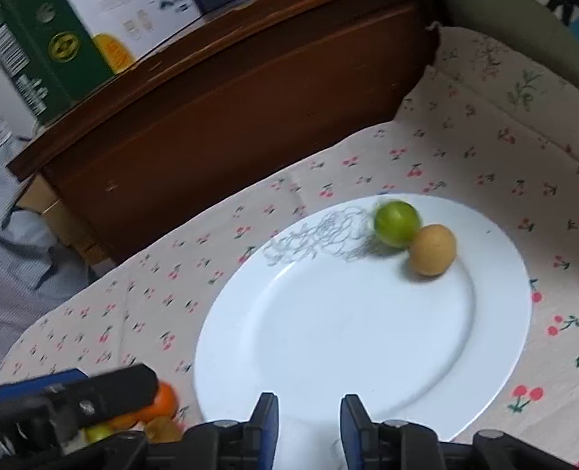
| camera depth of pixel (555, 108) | 225 millimetres |
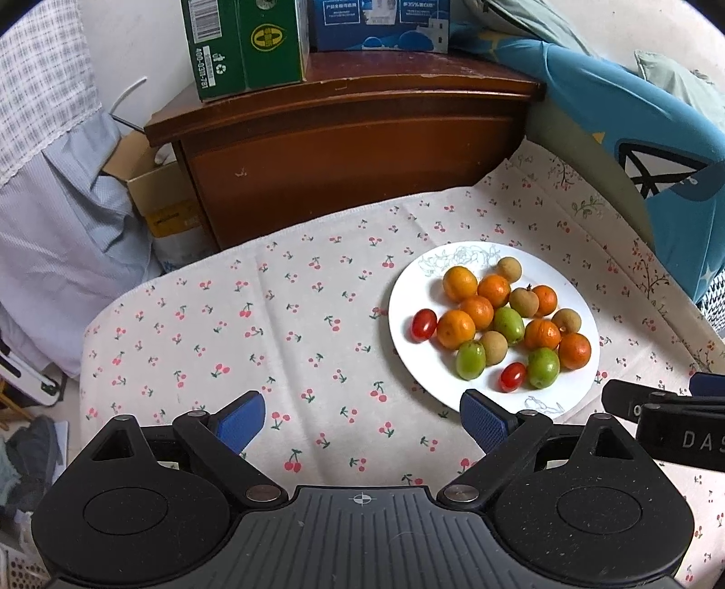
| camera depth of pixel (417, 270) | 330 millimetres |
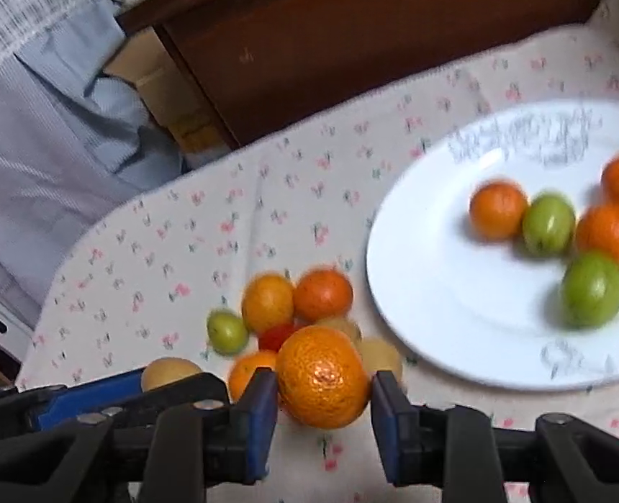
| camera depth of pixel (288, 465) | 242 millimetres |
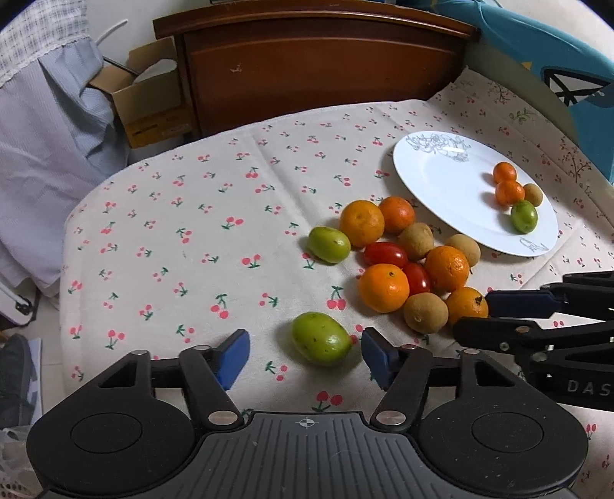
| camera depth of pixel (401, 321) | 180 millimetres |
